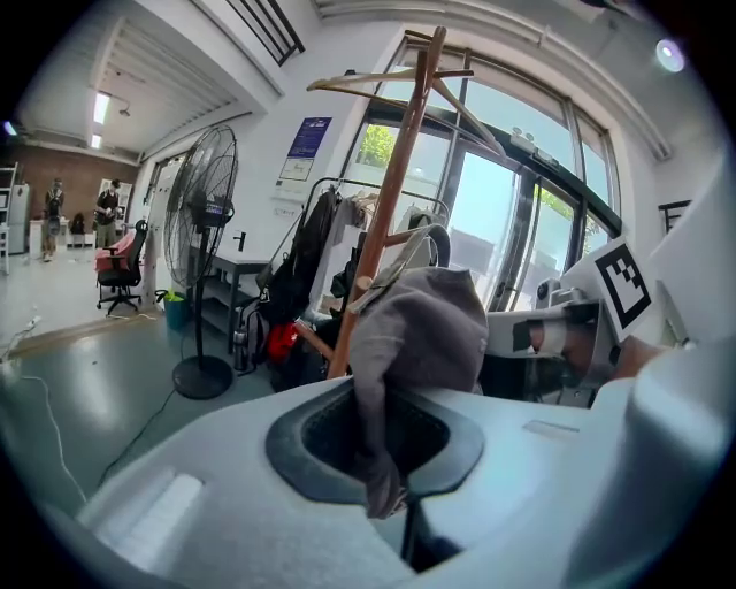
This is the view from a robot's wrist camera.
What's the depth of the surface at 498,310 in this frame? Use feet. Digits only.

4.6

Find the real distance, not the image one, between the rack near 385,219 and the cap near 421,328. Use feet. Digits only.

0.7

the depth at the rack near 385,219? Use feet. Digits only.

0.8

